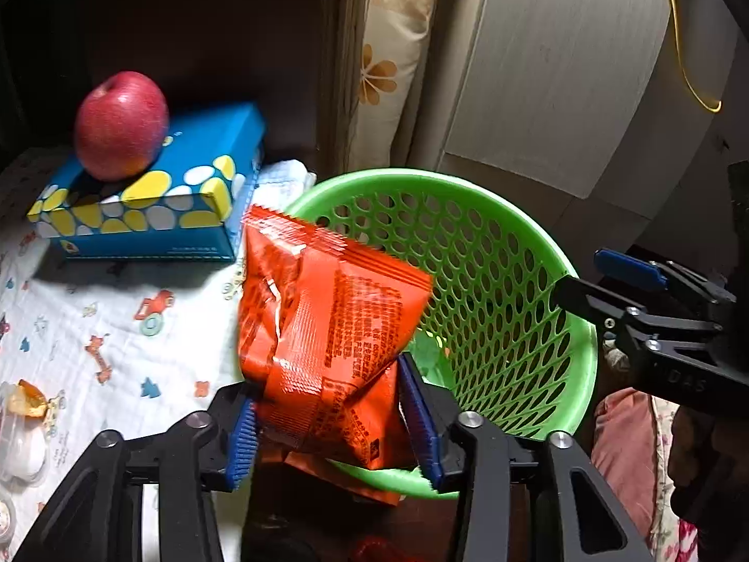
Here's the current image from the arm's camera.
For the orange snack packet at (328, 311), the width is 6 cm.
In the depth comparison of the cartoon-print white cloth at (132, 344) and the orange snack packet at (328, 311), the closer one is the orange snack packet.
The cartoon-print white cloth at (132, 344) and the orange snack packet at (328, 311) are 20 cm apart.
